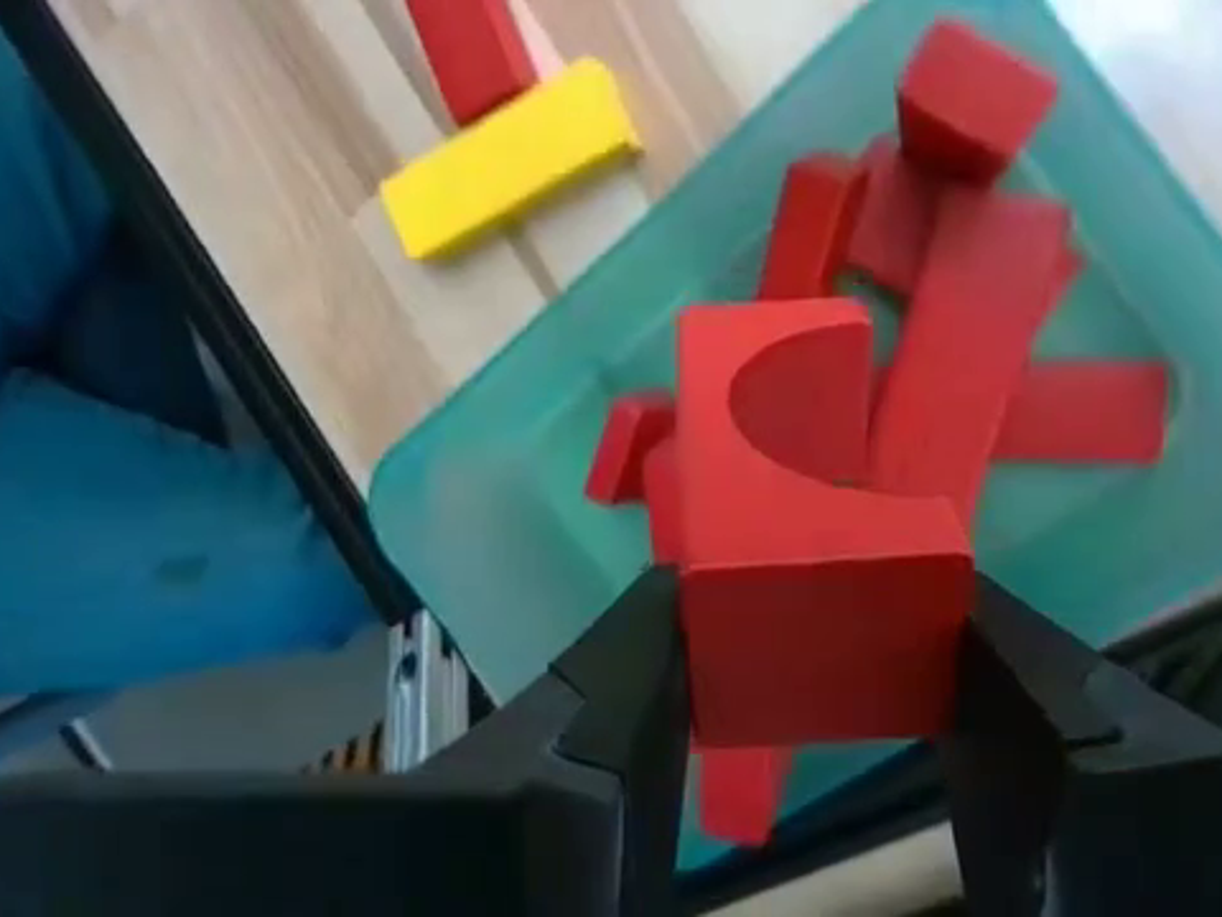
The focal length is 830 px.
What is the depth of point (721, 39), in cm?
22.2
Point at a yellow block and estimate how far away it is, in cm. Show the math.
Pixel: (563, 131)
Edge pixels: (483, 119), (531, 206)
Apparent size = √((531 − 483)² + (206 − 119)²) = 99 px
True size ≈ 2.7 cm
Depth = focal length × true size / apparent size = 830 × 2.7 / 99 = 22.6 cm
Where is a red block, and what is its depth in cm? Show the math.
Pixel: (823, 569)
Edge pixels: (687, 524), (959, 519)
Apparent size = √((959 − 687)² + (524 − 519)²) = 272 px
True size ≈ 2.8 cm
Depth = focal length × true size / apparent size = 830 × 2.8 / 272 = 8.5 cm
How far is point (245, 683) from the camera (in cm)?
116.6
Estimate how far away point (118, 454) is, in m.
0.647
